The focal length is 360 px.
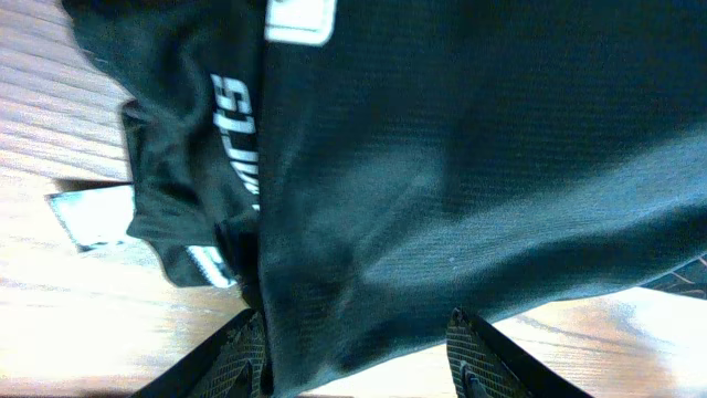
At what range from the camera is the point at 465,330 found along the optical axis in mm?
82

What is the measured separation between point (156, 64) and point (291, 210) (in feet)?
0.182

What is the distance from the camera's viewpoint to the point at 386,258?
0.135 metres

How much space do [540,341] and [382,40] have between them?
0.252 meters

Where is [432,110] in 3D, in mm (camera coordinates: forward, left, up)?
(107, -23, 27)

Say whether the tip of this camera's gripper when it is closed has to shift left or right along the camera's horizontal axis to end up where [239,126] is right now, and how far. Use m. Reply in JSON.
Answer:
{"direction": "left", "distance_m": 0.033}

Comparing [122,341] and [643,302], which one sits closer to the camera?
[122,341]

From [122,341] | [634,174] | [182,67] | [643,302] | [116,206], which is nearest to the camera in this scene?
[182,67]

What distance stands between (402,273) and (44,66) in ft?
0.453

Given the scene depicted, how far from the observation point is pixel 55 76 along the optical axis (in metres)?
0.111

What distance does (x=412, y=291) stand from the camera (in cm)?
15.0

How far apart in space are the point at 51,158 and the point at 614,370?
0.412 meters

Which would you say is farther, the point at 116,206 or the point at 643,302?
the point at 643,302

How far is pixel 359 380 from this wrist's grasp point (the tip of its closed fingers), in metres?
0.205

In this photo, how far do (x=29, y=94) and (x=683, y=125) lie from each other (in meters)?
0.209

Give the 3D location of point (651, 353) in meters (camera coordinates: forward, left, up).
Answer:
(0.291, -0.242, -0.126)

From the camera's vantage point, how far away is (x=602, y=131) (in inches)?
4.44

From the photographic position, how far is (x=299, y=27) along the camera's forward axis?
9.3cm

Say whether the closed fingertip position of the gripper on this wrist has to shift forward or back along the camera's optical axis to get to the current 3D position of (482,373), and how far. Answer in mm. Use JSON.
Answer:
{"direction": "back", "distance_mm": 23}

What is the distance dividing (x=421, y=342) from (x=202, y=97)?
132mm

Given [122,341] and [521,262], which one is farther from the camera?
[122,341]

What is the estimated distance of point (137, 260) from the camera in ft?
0.549

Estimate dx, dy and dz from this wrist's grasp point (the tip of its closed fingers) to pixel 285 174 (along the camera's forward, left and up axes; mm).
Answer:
(14, 20, 41)

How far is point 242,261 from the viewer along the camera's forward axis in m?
0.130

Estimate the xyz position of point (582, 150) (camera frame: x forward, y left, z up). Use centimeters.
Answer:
(11.4, -7.3, 1.6)

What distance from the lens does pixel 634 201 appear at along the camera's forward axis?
0.134m

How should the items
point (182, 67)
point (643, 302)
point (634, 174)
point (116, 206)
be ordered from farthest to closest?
point (643, 302) → point (116, 206) → point (634, 174) → point (182, 67)
